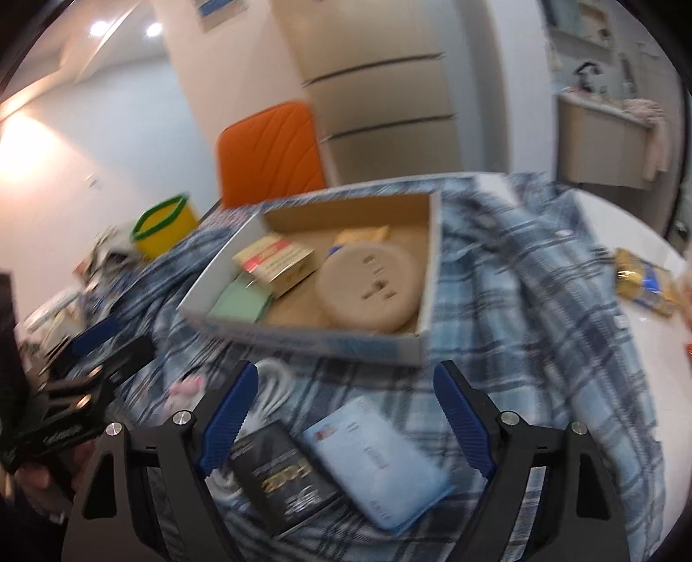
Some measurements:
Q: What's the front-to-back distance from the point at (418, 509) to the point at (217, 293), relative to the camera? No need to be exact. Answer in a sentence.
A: Depth difference is 19 cm.
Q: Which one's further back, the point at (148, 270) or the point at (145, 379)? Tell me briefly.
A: The point at (148, 270), I'd say.
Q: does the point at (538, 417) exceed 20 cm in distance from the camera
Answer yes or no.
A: No
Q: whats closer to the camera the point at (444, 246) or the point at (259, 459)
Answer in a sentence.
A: The closer one is the point at (259, 459).
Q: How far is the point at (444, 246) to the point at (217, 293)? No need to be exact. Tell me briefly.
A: Roughly 26 cm.
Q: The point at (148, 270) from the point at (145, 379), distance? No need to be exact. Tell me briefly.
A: Approximately 17 cm.
